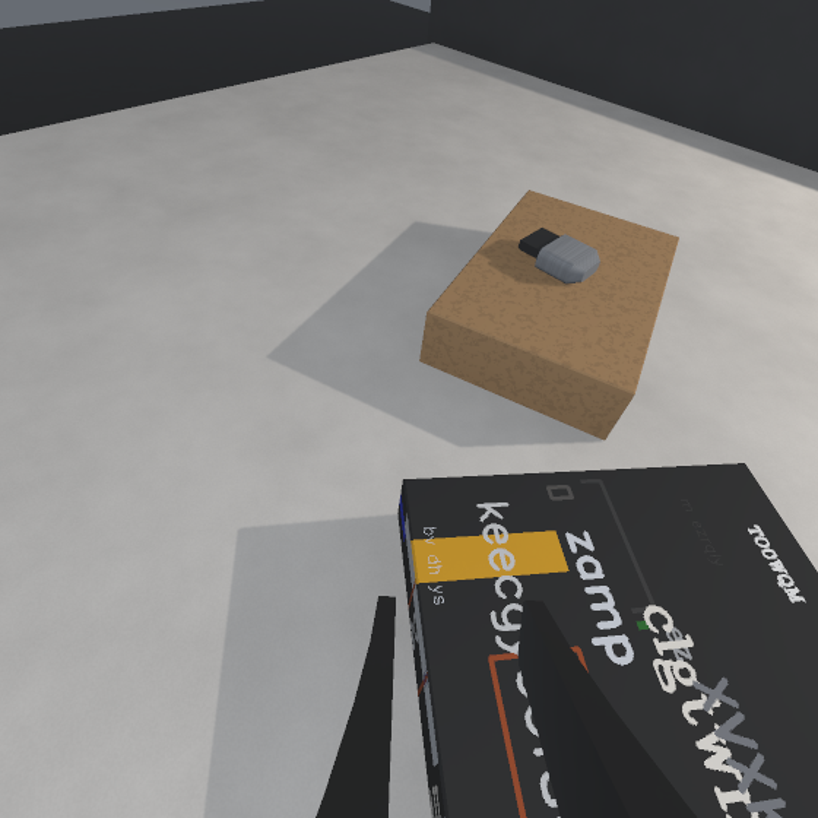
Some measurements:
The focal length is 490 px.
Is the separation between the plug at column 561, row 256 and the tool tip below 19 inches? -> Yes
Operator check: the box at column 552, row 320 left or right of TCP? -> Right
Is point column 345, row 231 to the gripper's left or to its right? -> Left
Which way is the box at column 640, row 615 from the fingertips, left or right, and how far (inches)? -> Right 2.5 inches
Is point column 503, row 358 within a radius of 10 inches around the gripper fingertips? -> Yes
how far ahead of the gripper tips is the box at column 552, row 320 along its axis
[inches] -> 5.7 inches
